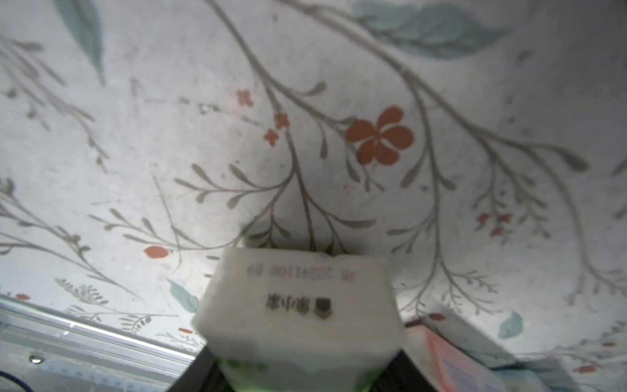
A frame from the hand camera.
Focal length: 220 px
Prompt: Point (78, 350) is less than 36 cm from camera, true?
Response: Yes

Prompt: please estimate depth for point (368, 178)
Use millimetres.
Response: Looks like 63 mm.

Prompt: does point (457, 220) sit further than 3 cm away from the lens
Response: Yes

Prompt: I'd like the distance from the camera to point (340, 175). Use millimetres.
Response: The depth is 63 mm.

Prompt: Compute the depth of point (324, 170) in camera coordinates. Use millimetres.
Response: The depth is 63 mm.

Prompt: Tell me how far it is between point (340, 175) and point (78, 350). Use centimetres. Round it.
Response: It's about 24 cm.

